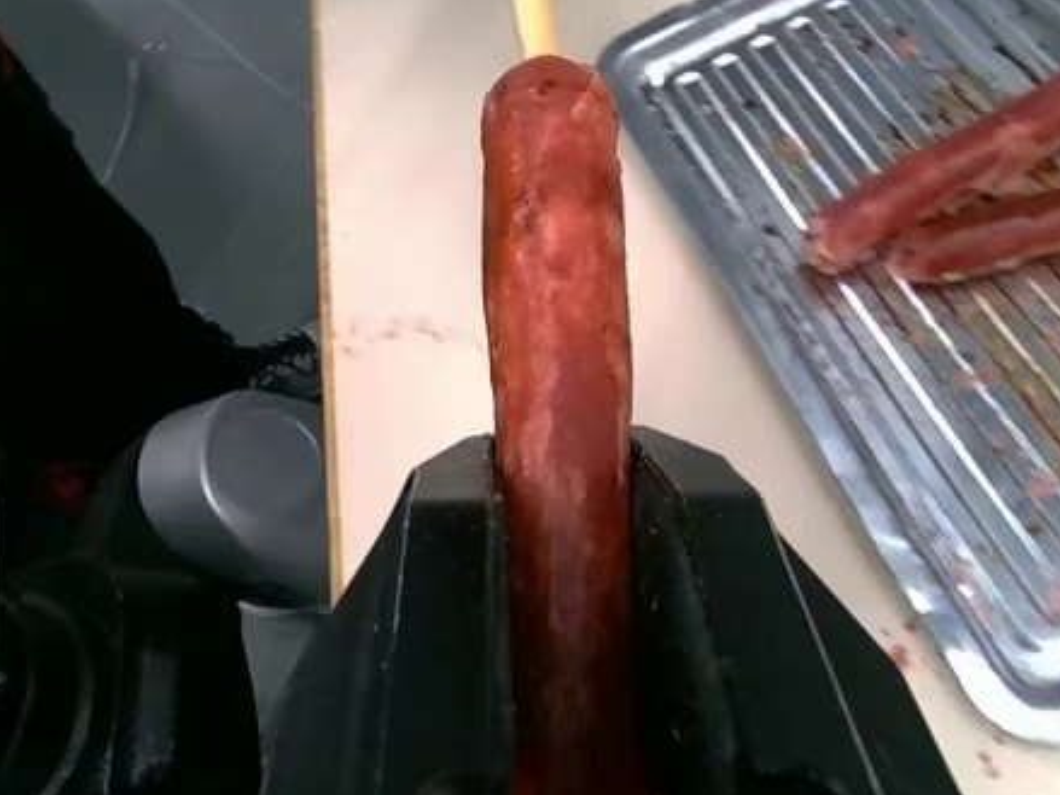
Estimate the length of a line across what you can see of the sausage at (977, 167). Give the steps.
True size ≈ 1.7 cm
Edge pixels: (958, 130), (991, 192)
Apparent size = √((991 − 958)² + (192 − 130)²) = 70 px
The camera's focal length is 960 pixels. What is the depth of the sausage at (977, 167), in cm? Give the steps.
Depth = focal length × true size / apparent size = 960 × 1.7 / 70 = 23.3 cm
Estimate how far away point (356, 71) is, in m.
0.342
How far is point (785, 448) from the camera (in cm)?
23.3
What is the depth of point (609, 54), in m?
0.287
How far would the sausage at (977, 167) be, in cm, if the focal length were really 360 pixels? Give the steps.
Depth = focal length × true size / apparent size = 360 × 1.7 / 70 = 8.7 cm
